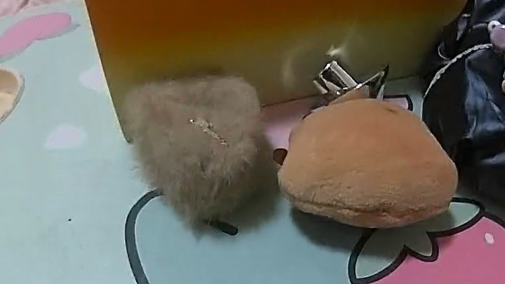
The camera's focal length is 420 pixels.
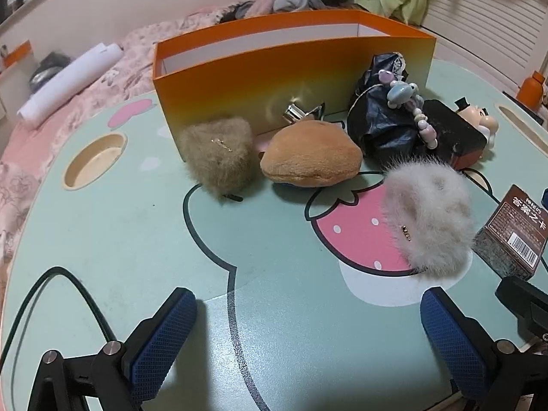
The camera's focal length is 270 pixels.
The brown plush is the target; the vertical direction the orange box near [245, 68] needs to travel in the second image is down.
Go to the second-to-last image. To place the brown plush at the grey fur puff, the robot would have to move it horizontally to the left in the image.
